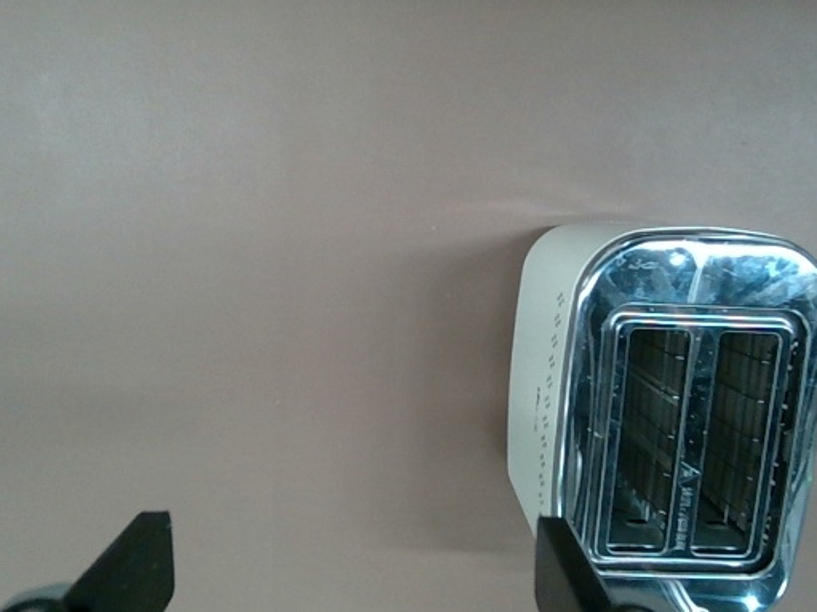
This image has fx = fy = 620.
The toaster at pixel (686, 424) lies roughly 26.2 cm from the fingertips.
